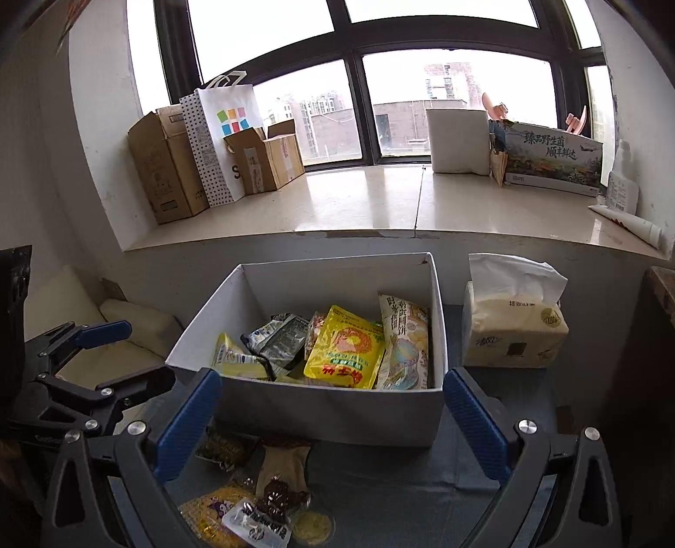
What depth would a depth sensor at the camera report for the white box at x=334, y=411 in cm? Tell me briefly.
I'd say 20.9 cm.

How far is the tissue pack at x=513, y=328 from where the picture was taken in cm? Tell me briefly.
25.4 cm from the camera.

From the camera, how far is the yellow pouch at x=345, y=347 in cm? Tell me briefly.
Estimated at 31.3 cm.

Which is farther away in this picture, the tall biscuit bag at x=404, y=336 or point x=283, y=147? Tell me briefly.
Point x=283, y=147.

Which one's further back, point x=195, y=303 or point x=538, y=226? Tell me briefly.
Point x=195, y=303, it's more distant.

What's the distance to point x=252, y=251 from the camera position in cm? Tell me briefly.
50.1 cm.

